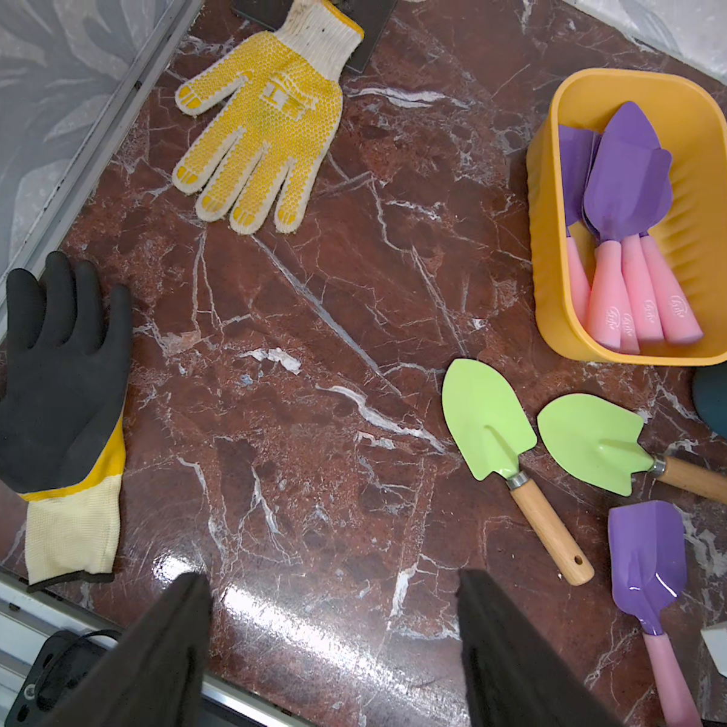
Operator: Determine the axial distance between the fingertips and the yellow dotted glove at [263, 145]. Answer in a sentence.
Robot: In the gripper's forward direction, the gap from the tips to the yellow dotted glove at [263, 145] measures 14.5 in.
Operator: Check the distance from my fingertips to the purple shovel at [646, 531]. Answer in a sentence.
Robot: The purple shovel at [646, 531] lies roughly 14.6 in from the fingertips.
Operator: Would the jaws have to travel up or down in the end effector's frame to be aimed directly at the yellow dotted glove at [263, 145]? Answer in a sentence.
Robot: In the gripper frame, pointing straight at the yellow dotted glove at [263, 145] requires the gripper to move up.
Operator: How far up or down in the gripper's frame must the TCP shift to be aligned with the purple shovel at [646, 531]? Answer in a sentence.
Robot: The gripper's vertical error to the purple shovel at [646, 531], expressed in its own frame, is 7.3 in down.
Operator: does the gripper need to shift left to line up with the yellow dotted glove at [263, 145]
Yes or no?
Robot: yes
